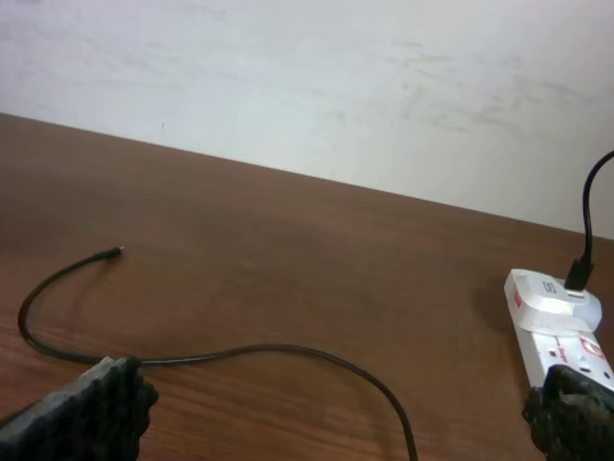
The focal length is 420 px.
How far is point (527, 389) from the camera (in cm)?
33.1
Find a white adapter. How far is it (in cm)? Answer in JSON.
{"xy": [555, 313], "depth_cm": 34.1}
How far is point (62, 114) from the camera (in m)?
0.65
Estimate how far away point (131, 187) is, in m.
0.52
